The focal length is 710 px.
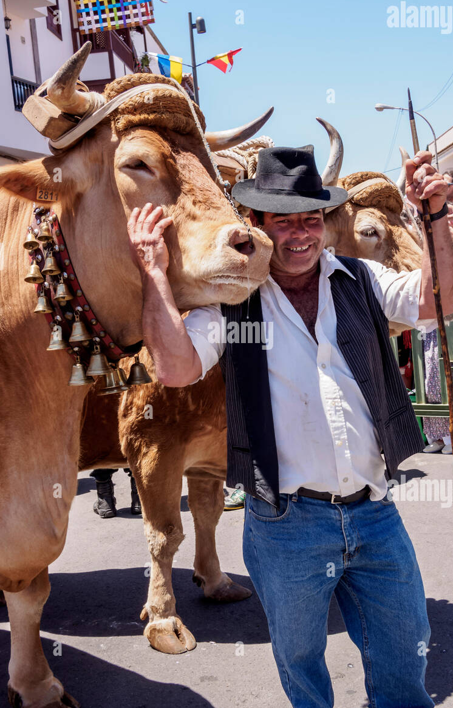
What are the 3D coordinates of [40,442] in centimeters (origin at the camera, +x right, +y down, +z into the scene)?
(-69, 33, 267)

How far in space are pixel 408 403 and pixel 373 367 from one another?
227 millimetres

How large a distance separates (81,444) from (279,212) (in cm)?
205

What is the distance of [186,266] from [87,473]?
6.40 metres

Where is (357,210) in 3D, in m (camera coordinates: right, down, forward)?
(0.89, -0.97, 4.81)

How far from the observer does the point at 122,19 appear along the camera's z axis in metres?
18.8

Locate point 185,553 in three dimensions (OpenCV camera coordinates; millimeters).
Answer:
(-312, 1521, 5409)

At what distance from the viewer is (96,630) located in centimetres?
424

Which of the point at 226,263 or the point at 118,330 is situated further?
the point at 118,330

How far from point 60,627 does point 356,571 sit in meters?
2.49

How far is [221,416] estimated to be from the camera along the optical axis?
153 inches

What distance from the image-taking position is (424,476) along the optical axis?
6.87 meters

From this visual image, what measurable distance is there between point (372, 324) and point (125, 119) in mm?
1130

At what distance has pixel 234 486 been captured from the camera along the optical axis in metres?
2.54

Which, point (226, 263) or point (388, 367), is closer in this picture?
point (226, 263)

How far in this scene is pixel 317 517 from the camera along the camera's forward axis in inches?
96.5

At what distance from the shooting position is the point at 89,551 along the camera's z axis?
18.3 feet

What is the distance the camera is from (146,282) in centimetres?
234

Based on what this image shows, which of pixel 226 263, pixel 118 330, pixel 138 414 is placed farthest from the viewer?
pixel 138 414

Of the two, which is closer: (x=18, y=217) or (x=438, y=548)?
(x=18, y=217)

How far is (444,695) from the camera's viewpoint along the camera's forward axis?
327cm

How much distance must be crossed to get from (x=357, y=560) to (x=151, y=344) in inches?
40.8

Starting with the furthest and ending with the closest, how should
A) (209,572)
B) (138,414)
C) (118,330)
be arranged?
(209,572) → (138,414) → (118,330)
